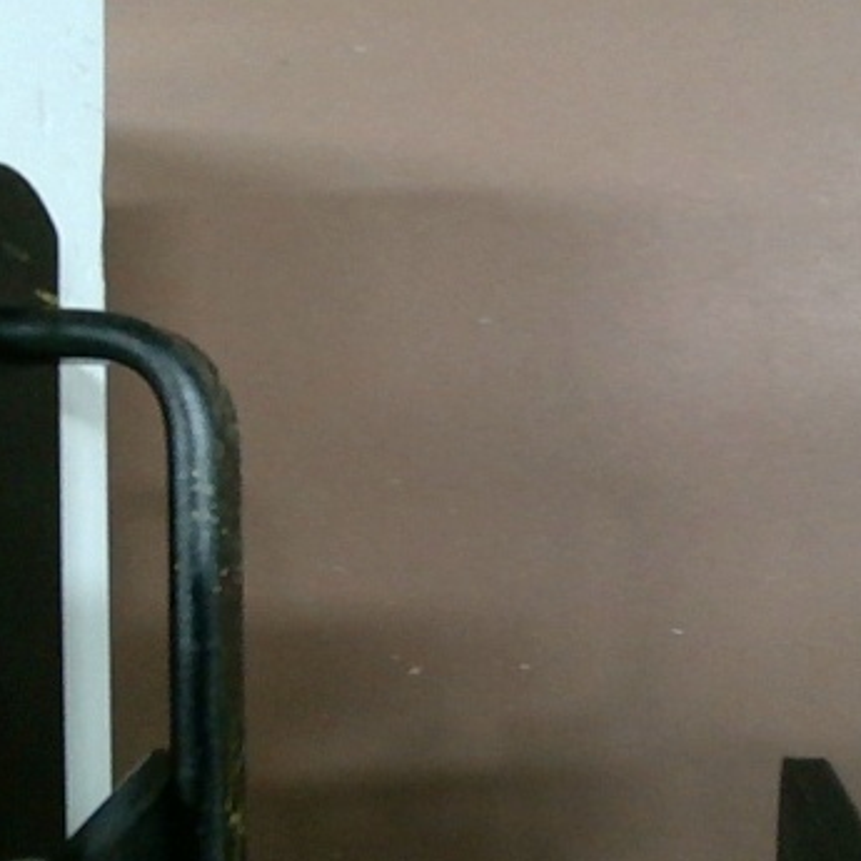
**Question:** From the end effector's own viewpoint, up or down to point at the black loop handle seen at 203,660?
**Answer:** Up.

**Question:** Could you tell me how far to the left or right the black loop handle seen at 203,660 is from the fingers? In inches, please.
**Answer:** 1.5 inches left.

